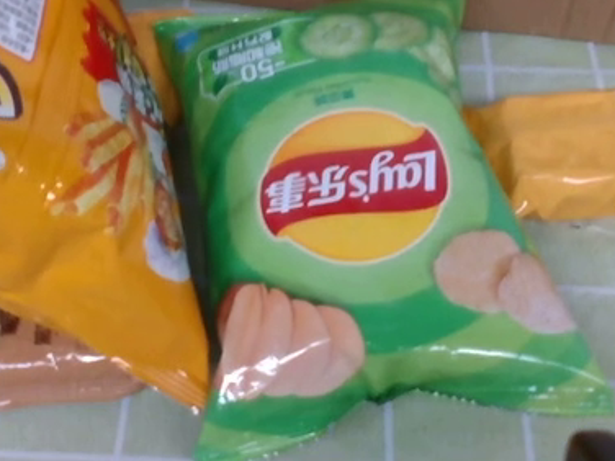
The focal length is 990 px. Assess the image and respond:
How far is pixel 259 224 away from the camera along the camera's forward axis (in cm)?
34.8

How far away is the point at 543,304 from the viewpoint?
339mm

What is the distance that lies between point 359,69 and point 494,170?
7.1cm

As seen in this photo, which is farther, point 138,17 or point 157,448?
point 138,17

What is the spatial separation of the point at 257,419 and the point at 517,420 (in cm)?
9.5

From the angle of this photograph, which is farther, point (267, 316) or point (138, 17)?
point (138, 17)

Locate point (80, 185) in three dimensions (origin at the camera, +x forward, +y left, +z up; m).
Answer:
(0.294, 0.068, 0.014)

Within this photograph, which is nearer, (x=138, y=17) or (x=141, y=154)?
(x=141, y=154)

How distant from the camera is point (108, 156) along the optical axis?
30.6 centimetres

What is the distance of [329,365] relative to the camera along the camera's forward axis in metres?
0.33

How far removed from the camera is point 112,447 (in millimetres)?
349

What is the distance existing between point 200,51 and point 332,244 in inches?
4.55

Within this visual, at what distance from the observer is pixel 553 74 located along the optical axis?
462mm

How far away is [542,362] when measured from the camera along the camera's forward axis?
33.3 centimetres

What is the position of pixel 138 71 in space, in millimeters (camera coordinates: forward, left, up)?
(350, 60, 57)

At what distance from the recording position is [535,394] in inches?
13.35

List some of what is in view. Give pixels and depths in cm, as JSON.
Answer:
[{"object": "green chips bag", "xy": [357, 216], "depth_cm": 34.5}]

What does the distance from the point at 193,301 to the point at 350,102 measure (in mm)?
98
